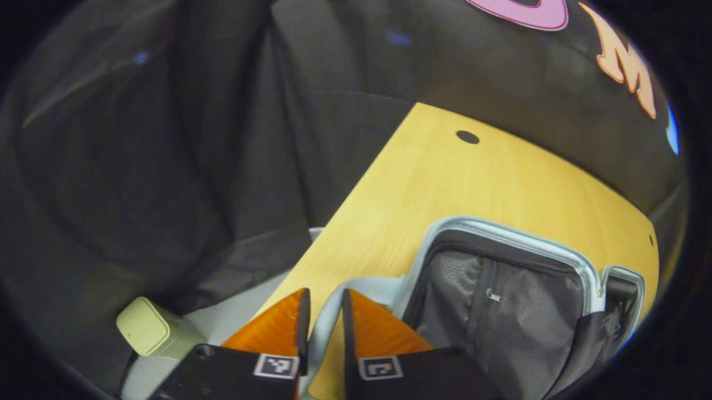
how far is it point x=158, y=310 to the wooden table at pixel x=450, y=180
Answer:
32.0 in
Range to point x=201, y=70?
Answer:
12.4 in
Is the distance from the camera to point x=347, y=77 greater than the distance to the wooden table at pixel x=450, y=180?
Answer:
yes
camera to point x=421, y=130 distance pls
Answer:
17.4 in
how far point x=216, y=328 from point x=347, y=77
Answer:
39.1 in
